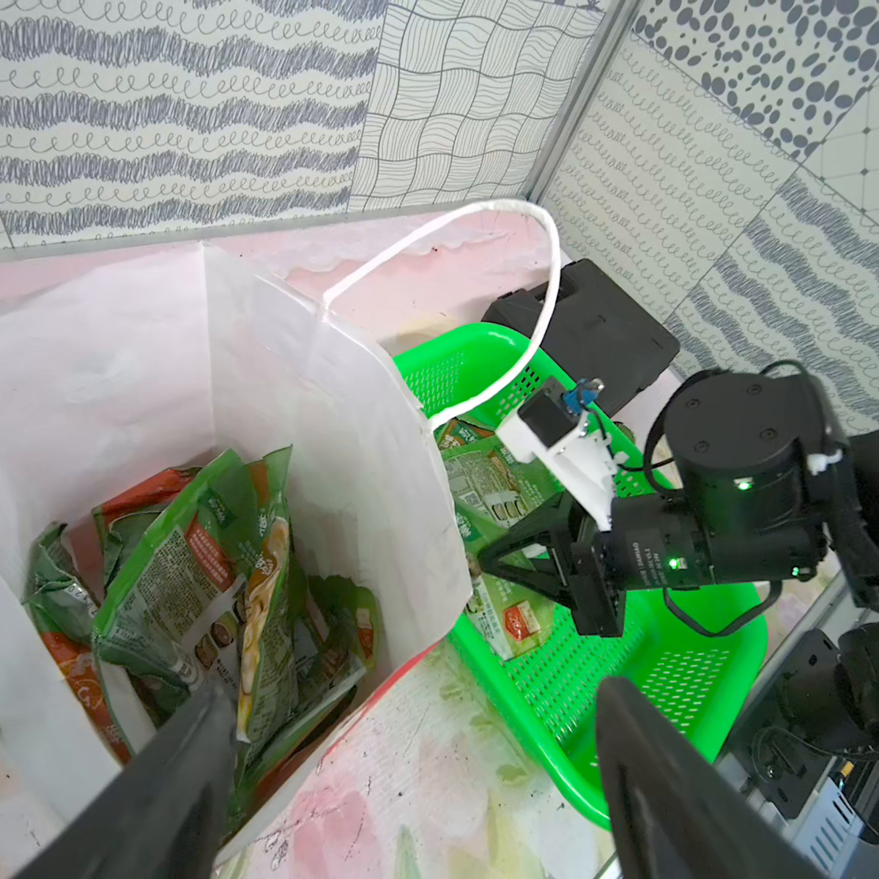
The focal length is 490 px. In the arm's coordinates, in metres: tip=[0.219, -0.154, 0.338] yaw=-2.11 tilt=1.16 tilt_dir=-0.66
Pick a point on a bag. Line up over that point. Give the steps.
Bag: at (86, 357)
Going straight down, the gripper lands at: (295, 807)
Error right in the picture ≈ -0.136 m
Error up in the picture ≈ 0.152 m
Picture right, in the arm's axes = (cos(yaw), sin(yaw)) = (cos(-2.11), sin(-2.11)) = (-0.513, -0.858)
Picture up, in the arm's axes = (-sin(yaw), cos(yaw)) = (0.858, -0.513)
Move = error right × picture right + error up × picture up = -0.136 × (-0.513, -0.858) + 0.152 × (0.858, -0.513) = (0.200, 0.039) m
Target = tip + move = (0.219, -0.154) + (0.200, 0.039) = (0.419, -0.115) m
Length of the move = √(0.200² + 0.039²) = 0.204 m
Lined up already (within 0.02 m)? 0.204 ≥ 0.02, so no
